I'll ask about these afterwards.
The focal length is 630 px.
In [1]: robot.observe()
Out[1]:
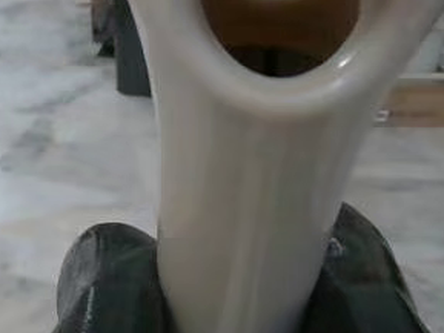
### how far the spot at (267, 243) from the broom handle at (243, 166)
My estimate is 1.1 centimetres.

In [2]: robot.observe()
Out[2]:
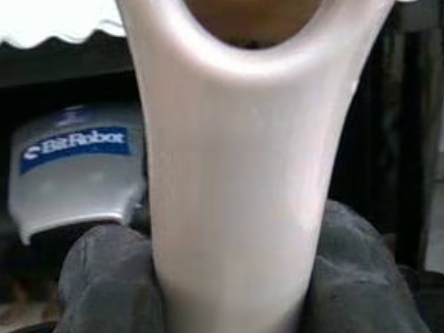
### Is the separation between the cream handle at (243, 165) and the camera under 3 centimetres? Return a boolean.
false

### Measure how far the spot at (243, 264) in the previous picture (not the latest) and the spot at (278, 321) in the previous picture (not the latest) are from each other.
That's roughly 1.3 centimetres.

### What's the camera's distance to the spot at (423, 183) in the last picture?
About 91.2 centimetres.

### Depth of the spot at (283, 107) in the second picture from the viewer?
Roughly 6.3 centimetres from the viewpoint.

